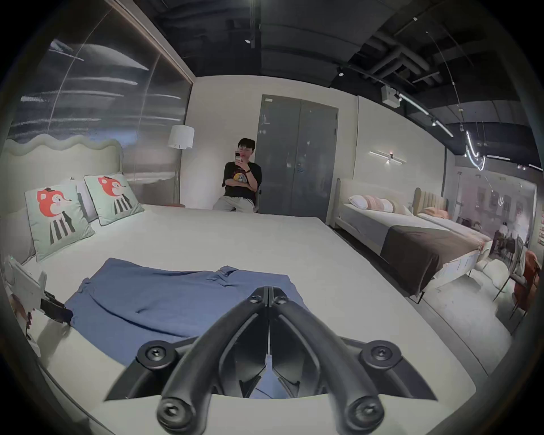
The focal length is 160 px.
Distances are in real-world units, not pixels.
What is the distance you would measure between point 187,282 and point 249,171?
1396mm

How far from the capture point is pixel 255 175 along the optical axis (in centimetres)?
171.5

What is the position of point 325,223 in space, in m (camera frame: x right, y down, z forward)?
(1.049, 0.100, 3.029)

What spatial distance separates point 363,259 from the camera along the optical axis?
645 millimetres

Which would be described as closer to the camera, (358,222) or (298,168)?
(358,222)

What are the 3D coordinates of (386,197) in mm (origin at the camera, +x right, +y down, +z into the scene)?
(2281, -425, 2696)

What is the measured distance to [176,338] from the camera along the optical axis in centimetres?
22.2

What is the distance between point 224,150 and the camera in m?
2.541

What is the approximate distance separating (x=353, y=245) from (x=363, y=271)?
5.730 feet

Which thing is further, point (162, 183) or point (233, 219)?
point (162, 183)

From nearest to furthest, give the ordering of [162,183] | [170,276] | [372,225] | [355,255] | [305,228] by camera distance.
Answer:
1. [170,276]
2. [355,255]
3. [305,228]
4. [372,225]
5. [162,183]

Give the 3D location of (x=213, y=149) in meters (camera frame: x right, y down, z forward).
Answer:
(-1.011, -1.192, 2.518)

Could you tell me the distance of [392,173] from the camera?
109.95 inches

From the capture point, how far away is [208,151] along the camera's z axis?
2.522m

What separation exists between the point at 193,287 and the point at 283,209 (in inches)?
101.58

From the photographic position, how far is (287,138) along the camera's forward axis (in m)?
2.571

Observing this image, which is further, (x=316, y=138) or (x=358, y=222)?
(x=316, y=138)

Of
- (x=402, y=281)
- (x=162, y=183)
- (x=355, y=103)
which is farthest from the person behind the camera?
(x=355, y=103)

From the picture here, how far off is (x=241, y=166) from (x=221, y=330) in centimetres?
165.1

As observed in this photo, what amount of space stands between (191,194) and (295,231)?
241.7 cm

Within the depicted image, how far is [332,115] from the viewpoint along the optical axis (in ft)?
8.125

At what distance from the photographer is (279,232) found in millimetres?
889

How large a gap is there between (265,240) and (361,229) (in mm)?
1735
